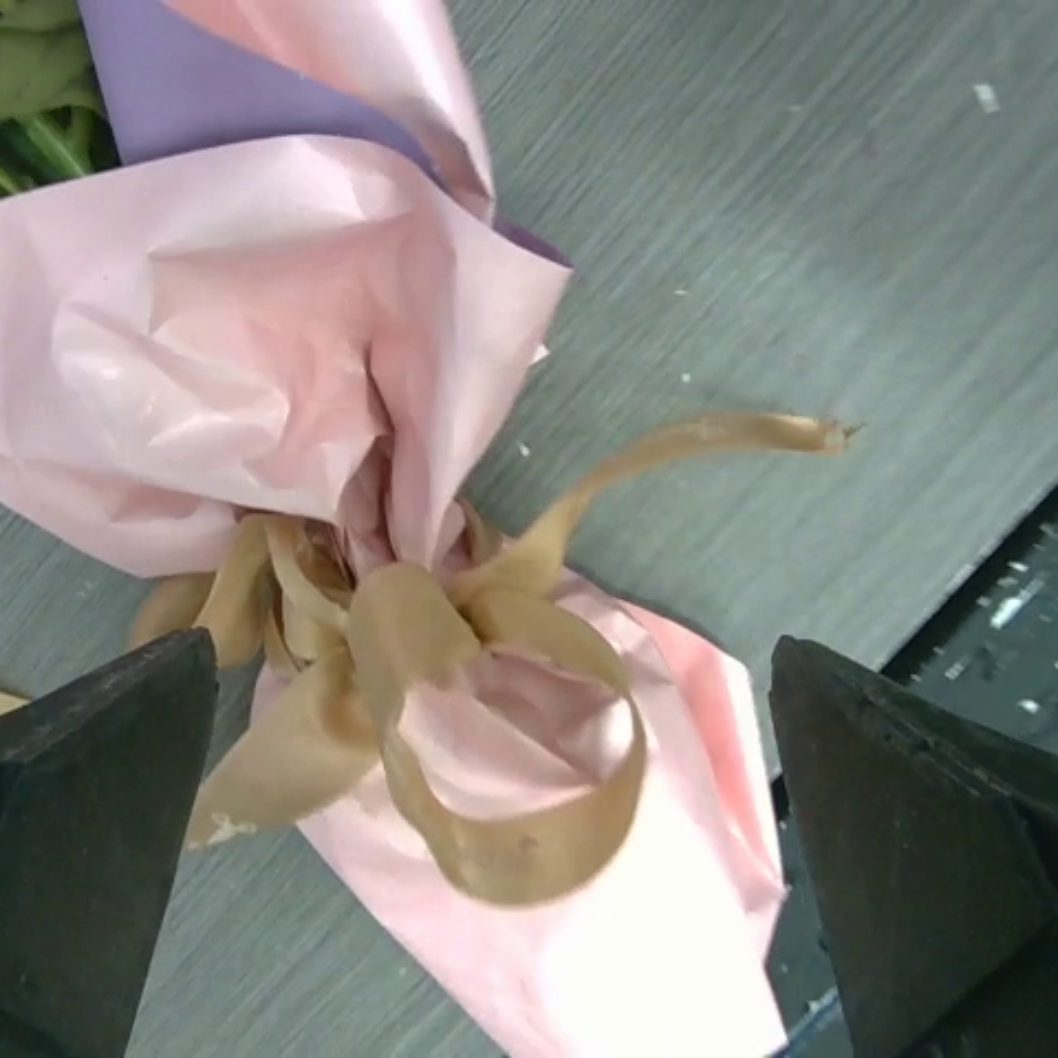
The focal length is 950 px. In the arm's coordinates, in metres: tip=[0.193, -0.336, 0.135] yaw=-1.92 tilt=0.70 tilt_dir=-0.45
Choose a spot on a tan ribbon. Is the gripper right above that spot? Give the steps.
Tan ribbon: at (373, 638)
Where the gripper would land: (468, 571)
Gap right in the image ≈ -0.019 m
Gap up in the image ≈ -0.007 m
Image right, in the arm's axes = (cos(yaw), sin(yaw)) = (cos(-1.92), sin(-1.92)) = (-0.342, -0.940)
Image up, in the arm's axes = (-sin(yaw), cos(yaw)) = (0.940, -0.342)
Move = gap right · image right + gap up · image up = -0.019 · (-0.342, -0.940) + (-0.007) · (0.940, -0.342) = (0.000, 0.020) m
Goal = tip + move = (0.193, -0.336) + (0.000, 0.020) = (0.193, -0.316) m
Length of the move = √(0.000² + 0.020²) = 0.02000 m
Lined up (within 0.02 m)? 0.02000 ≥ 0.02, so no
